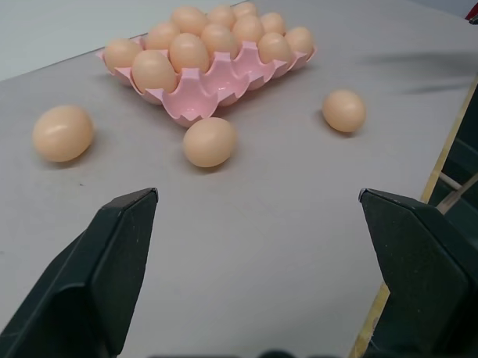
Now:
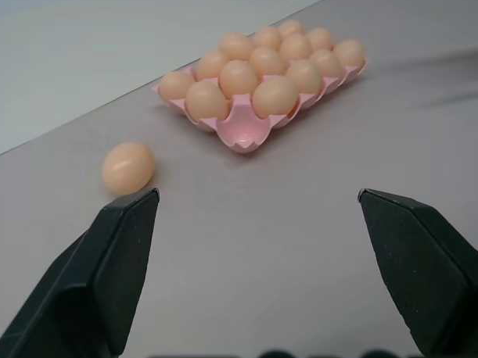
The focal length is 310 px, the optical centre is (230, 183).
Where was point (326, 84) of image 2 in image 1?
[276, 66]
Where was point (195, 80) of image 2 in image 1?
[144, 49]
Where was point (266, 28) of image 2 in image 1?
[221, 6]
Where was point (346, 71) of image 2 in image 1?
[296, 56]
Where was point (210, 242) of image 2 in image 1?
hidden
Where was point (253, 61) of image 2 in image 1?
[206, 37]
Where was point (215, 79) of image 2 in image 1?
[165, 51]
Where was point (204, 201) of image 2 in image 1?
[145, 172]
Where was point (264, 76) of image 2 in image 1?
[216, 53]
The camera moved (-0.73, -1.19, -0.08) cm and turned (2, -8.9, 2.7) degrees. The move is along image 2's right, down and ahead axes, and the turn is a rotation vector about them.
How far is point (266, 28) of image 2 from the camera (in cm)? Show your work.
Match in image 1: (221, 6)
Lens distortion: small
Corrected for the turn = (221, 6) rotated by (-2, 8.9, -2.7) degrees = (261, 19)
Disparity in y = 19 - 28 = -9 px, too small to triangulate
Estimated depth: about 37.4 cm
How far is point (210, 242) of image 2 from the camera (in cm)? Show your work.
Match in image 1: hidden, so can't triangulate
Estimated depth: about 22.0 cm
